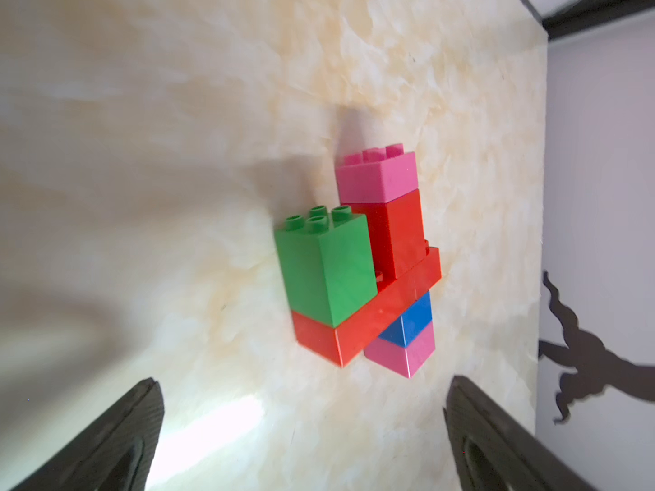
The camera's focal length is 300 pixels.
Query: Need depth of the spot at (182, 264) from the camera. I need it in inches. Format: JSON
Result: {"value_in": 4.6}
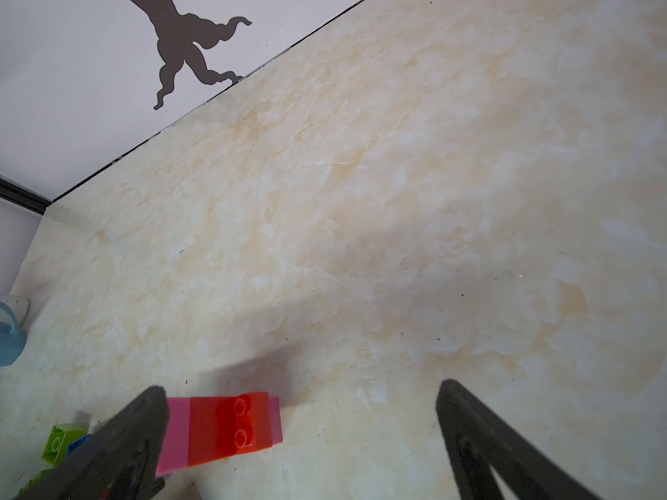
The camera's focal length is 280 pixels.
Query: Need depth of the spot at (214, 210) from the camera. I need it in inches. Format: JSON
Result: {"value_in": 14.5}
